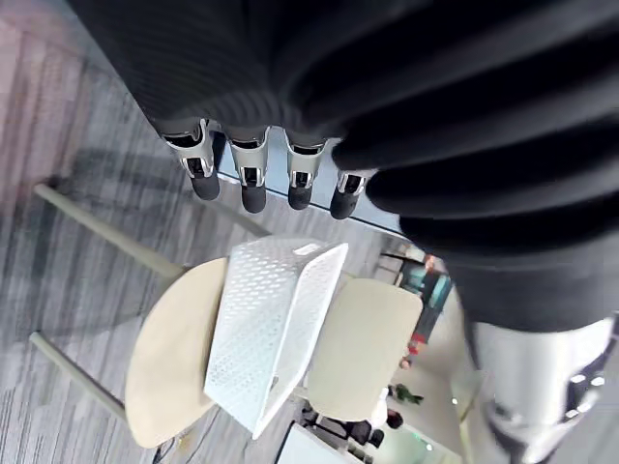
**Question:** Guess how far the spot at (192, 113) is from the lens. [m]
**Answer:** 0.08 m

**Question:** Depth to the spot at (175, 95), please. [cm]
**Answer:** 8 cm

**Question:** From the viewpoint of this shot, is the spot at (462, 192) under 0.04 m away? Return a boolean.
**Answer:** false

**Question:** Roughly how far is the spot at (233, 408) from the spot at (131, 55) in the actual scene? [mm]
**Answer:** 560 mm

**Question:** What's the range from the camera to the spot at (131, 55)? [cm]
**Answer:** 6 cm

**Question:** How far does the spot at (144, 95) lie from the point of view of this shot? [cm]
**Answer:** 8 cm

